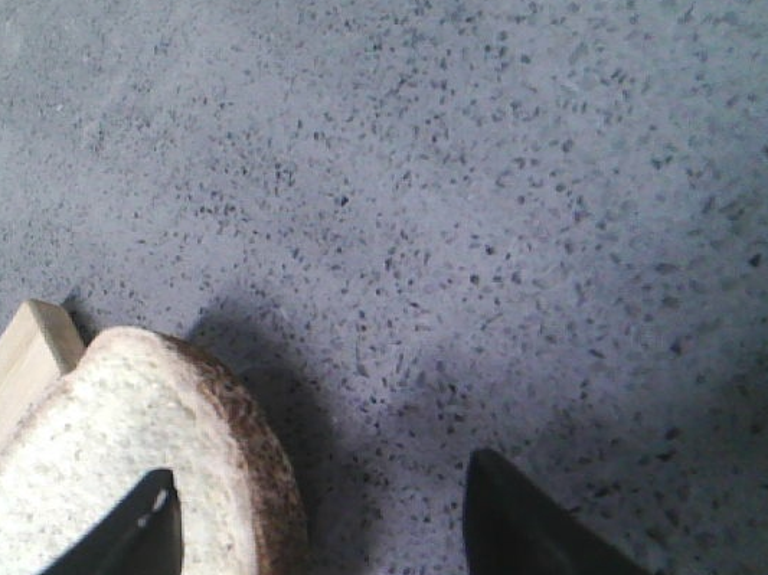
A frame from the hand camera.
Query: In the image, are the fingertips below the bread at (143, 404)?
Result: Yes.
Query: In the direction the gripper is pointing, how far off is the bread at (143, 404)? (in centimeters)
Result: 6.2 cm.
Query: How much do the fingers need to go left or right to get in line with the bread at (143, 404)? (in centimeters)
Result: Left by 4.6 cm.
